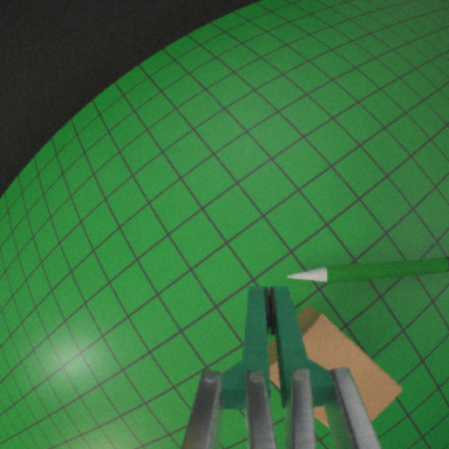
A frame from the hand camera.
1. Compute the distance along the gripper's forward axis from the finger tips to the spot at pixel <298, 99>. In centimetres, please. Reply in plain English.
Looking down the gripper's axis, the fingertips are behind the spot at pixel <298, 99> by 12.9 centimetres.
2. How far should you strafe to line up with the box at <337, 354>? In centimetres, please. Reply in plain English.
The arm's lateral step to align the jaws with the box at <337, 354> is 3.2 centimetres right.
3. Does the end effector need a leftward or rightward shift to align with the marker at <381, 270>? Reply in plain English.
To center on the marker at <381, 270>, the arm must translate right.
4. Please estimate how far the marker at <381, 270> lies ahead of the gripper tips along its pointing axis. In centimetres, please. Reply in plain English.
For the fingertips to be even with the marker at <381, 270>, the arm must advance 3.2 centimetres.
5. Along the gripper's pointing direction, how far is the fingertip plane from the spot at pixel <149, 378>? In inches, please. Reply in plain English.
Ignoring sideways offset, the spot at pixel <149, 378> is ahead of the fingertips along the gripper's axis by 0.4 inches.
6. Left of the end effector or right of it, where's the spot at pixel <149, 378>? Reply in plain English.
In this image, the spot at pixel <149, 378> sits on the gripper's left.
